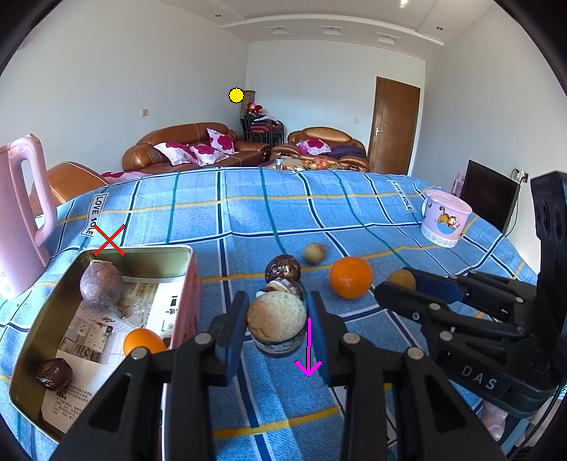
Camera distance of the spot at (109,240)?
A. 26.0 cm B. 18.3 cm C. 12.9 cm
A. 26.0 cm
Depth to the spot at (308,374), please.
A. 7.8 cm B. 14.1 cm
B. 14.1 cm
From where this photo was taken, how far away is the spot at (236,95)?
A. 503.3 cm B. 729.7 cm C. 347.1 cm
C. 347.1 cm
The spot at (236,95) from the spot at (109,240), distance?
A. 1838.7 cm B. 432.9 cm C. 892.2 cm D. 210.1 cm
B. 432.9 cm
